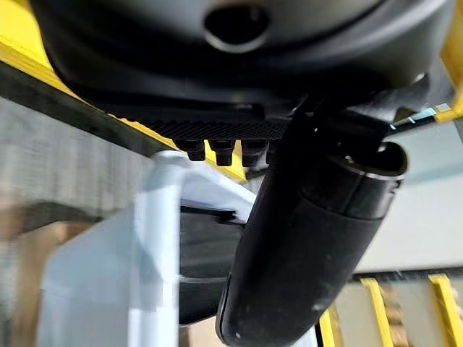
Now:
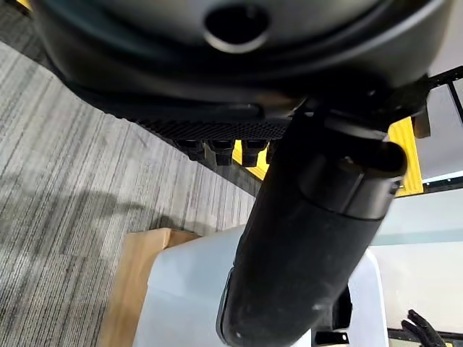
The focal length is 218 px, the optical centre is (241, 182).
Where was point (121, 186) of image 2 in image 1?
[2, 178]
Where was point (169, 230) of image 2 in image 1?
[65, 223]
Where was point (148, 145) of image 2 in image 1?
[32, 126]
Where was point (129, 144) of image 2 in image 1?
[3, 127]
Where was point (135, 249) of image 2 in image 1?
[32, 249]
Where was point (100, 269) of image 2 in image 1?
out of view
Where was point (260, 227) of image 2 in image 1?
on the gripper
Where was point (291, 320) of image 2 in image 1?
on the gripper
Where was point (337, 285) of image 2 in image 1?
on the gripper
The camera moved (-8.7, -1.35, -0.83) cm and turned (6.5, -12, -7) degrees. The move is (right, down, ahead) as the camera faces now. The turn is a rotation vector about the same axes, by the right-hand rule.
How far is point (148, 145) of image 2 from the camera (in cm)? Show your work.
Same point in image 1: (32, 126)
Lens distortion: small
Without the rotation = (32, 126) rotated by (-6.5, 12, 7) degrees = (115, 140)
Parallax in x = 115 - 148 = -33 px
Pixels from centre = 115 - 241 = -126 px
Depth = (focal length * move right - pixels from centre * move ahead) / parallax = (218 * (-8.7) - (-126) * (-0.83)) / (-33) = (-1896.6 - 104.58) / (-33) = -2001.18 / (-33) = 60.6 cm
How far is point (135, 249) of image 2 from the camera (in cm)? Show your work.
Same point in image 1: (32, 249)
Lens distortion: small
Without the rotation = (32, 249) rotated by (-6.5, 12, 7) degrees = (94, 244)
Parallax in x = 94 - 135 = -41 px
Pixels from centre = 94 - 241 = -147 px
Depth = (focal length * move right - pixels from centre * move ahead) / parallax = (218 * (-8.7) - (-147) * (-0.83)) / (-41) = (-1896.6 - 122.01) / (-41) = -2018.61 / (-41) = 49.2 cm
